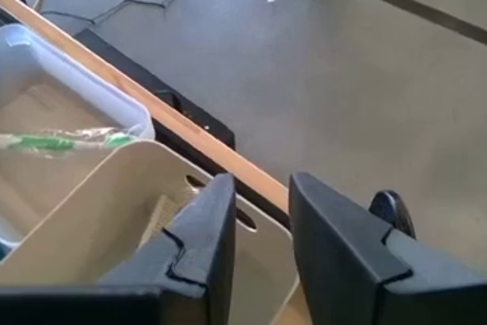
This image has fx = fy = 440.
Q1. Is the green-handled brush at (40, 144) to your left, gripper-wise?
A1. Yep

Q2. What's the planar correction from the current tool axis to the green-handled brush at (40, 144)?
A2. Left: 16.4 cm and down: 9.6 cm

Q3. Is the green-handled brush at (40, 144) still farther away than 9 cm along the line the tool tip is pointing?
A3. Yep

